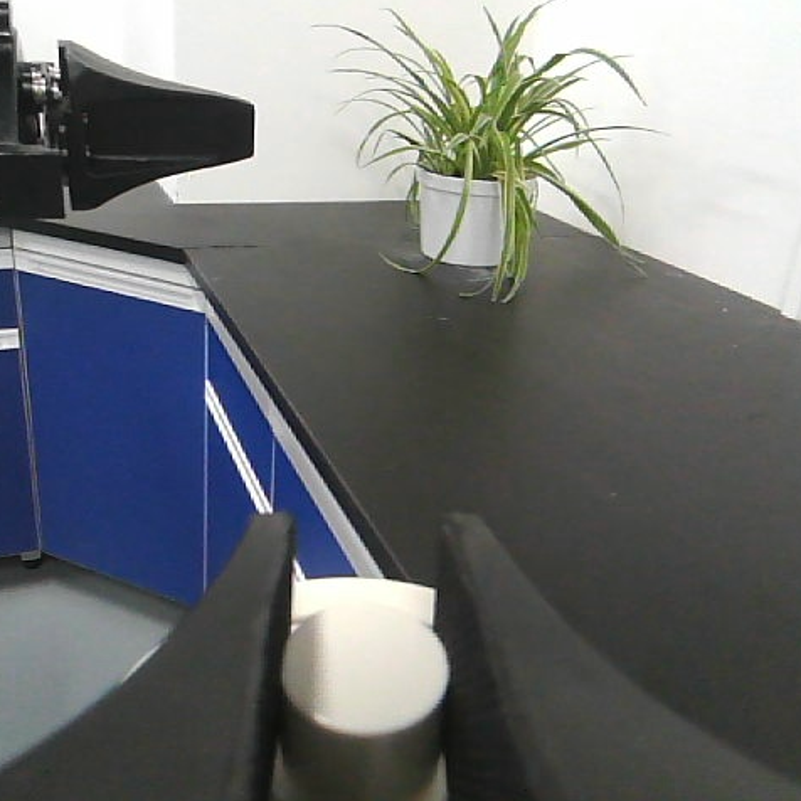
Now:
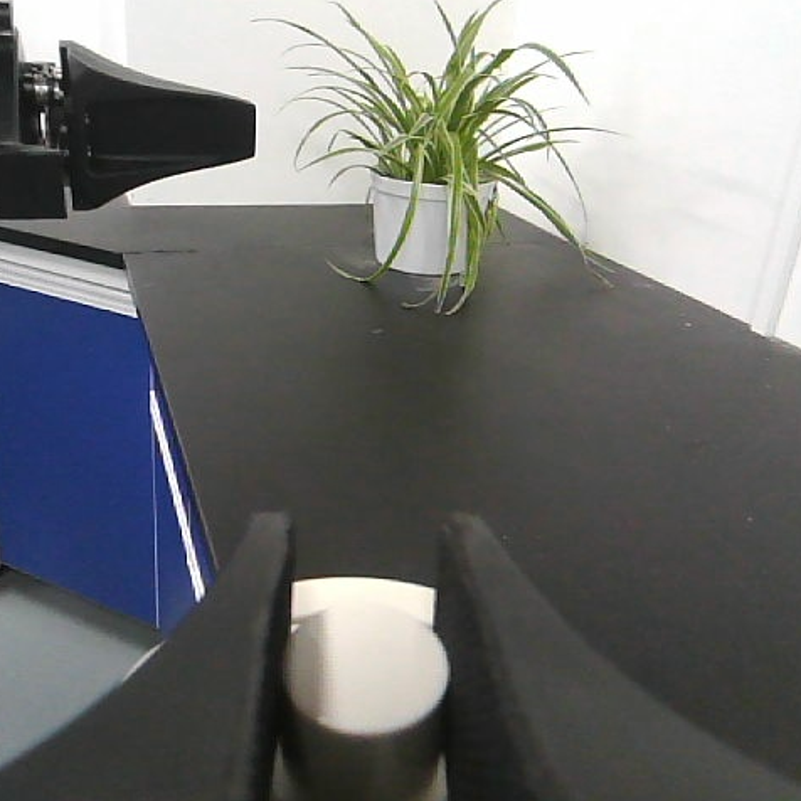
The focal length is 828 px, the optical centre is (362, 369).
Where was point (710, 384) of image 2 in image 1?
[759, 363]
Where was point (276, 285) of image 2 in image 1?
[338, 277]
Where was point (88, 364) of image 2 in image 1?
[142, 356]
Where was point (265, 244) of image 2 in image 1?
[314, 239]
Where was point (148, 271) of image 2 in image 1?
[213, 266]
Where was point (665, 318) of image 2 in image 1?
[703, 304]
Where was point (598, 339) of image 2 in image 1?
[647, 323]
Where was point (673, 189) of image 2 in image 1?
[702, 184]
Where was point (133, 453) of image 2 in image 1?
[186, 441]
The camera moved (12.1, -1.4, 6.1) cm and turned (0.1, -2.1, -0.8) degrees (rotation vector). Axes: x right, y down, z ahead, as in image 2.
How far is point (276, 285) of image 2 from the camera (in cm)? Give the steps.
Match in image 1: (338, 277)
Lens distortion: small
Corrected for the turn = (338, 277) rotated by (-0.1, 2.1, 0.8) degrees = (370, 278)
Parallax in x = 370 - 276 = 94 px
Pixels from centre = 370 - 362 = 8 px
Depth = (focal length · move right - pixels from centre · move ahead) / parallax = (828 · 12.1 - 8 · 6.1) / 94 = (10018.8 - 48.8) / 94 = 9970 / 94 = 106.1 cm
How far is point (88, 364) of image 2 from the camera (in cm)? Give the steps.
Match in image 1: (142, 356)
Lens distortion: small
Corrected for the turn = (142, 356) rotated by (-0.1, 2.1, 0.8) degrees = (174, 355)
Parallax in x = 174 - 88 = 86 px
Pixels from centre = 174 - 362 = -188 px
Depth = (focal length · move right - pixels from centre · move ahead) / parallax = (828 · 12.1 - (-188) · 6.1) / 86 = (10018.8 - (-1146.8)) / 86 = 11165.6 / 86 = 129.8 cm
